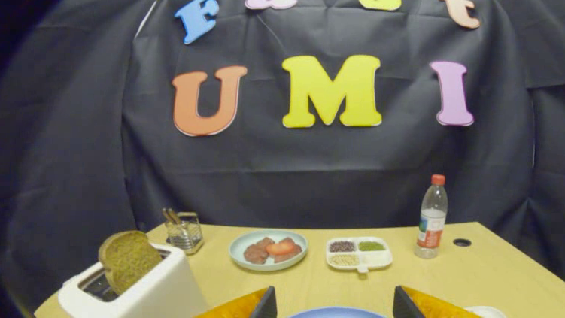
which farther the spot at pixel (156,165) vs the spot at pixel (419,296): the spot at pixel (156,165)
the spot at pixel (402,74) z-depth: 0.79 m
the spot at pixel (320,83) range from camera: 0.85 m
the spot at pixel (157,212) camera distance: 0.93 m
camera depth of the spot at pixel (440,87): 0.75 m
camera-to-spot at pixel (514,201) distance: 0.65 m
